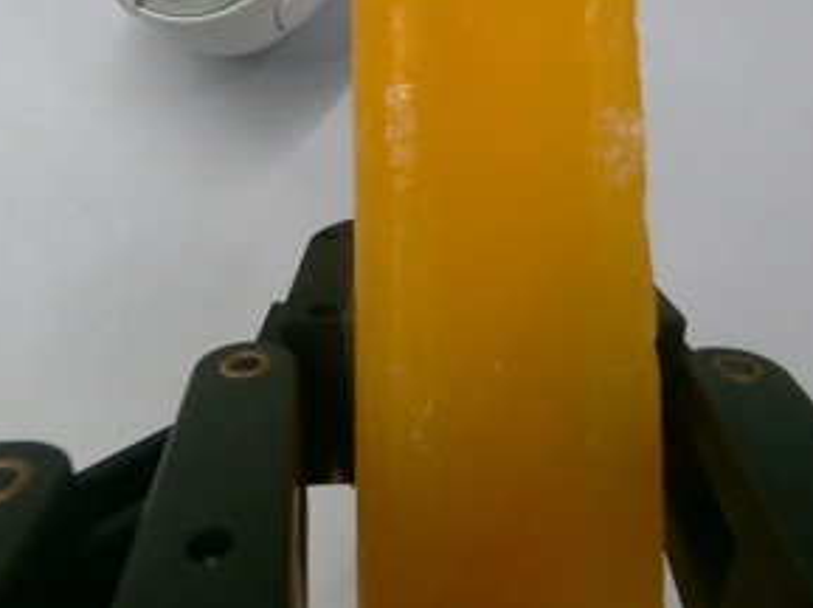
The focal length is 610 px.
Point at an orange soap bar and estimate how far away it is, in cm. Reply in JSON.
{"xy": [510, 398], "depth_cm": 7.1}
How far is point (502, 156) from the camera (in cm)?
7.4
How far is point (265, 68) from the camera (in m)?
0.24
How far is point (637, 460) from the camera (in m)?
0.07
